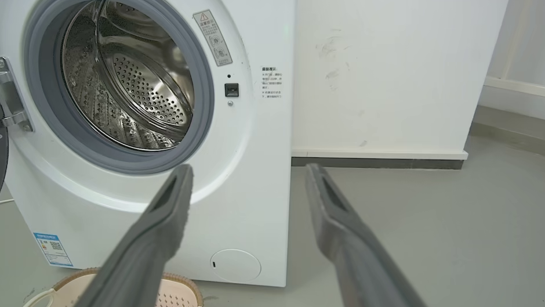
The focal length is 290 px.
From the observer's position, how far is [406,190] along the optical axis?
3.456ft

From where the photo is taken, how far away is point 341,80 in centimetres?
102.3

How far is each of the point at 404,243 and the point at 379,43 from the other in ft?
2.047

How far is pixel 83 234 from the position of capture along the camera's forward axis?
61.3cm

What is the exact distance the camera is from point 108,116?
2.568ft

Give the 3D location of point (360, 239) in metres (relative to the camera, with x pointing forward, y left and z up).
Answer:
(0.080, -0.023, -0.023)

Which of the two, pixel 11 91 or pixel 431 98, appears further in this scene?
pixel 431 98

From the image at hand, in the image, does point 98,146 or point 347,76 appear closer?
point 98,146

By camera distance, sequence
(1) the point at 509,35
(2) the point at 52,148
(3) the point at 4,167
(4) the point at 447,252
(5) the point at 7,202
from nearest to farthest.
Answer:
(3) the point at 4,167 → (2) the point at 52,148 → (4) the point at 447,252 → (5) the point at 7,202 → (1) the point at 509,35

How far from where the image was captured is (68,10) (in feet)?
1.391

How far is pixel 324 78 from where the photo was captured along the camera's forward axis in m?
1.019

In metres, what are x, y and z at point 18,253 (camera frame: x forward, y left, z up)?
(0.751, 0.748, -0.297)

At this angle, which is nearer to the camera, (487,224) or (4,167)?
(4,167)

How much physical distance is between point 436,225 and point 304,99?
578 mm

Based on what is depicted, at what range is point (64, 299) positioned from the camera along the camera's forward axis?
50.5 cm

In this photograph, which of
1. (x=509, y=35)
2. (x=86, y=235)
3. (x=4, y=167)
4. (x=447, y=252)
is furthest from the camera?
(x=509, y=35)

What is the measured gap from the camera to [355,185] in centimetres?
108.3

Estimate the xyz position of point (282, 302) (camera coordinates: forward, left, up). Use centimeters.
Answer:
(66.2, -2.0, -34.4)

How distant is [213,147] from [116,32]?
55.6 cm

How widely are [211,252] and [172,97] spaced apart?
0.496 m

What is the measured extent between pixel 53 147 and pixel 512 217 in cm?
126.2

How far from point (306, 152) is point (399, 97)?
380mm

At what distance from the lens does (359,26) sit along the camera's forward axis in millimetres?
944
